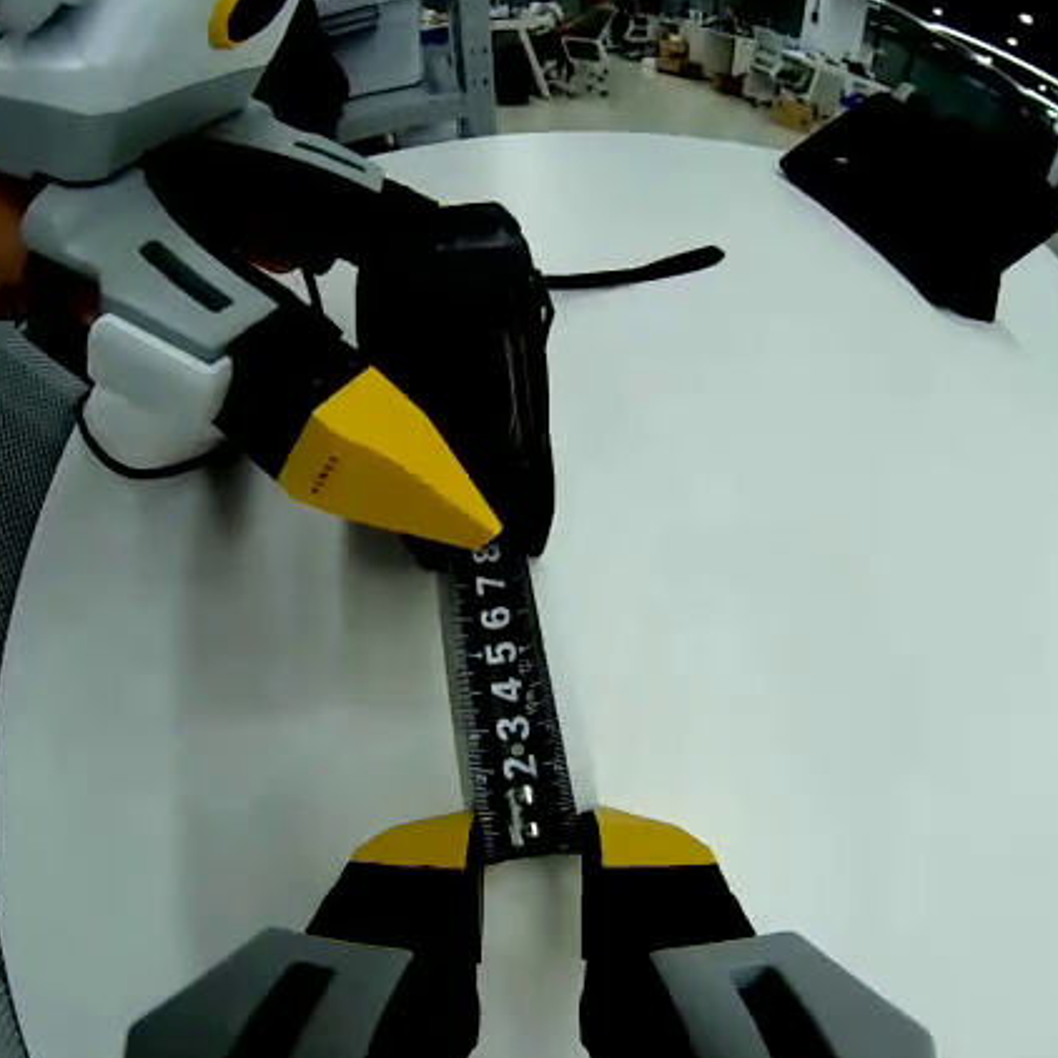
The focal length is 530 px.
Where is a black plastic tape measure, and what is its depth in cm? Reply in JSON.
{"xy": [505, 703], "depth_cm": 12.9}
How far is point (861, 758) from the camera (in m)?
0.131
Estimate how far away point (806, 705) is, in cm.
14.1
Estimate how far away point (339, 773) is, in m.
0.135
